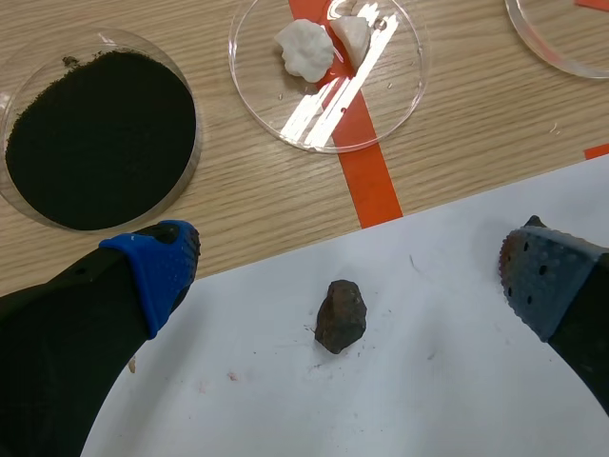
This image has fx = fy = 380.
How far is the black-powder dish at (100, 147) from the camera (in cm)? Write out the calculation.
Real size: about 8.3 cm
Edges: (38, 211), (173, 72)
Size in pixels = sqrt((173 - 38)^2 + (211 - 72)^2) = 194 px
Depth = focal length * real size / size in pixels = 380 * 8.3 / 194 = 16.3 cm
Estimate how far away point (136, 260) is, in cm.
8.5
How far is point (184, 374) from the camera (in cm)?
15.7
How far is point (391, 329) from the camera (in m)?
0.165
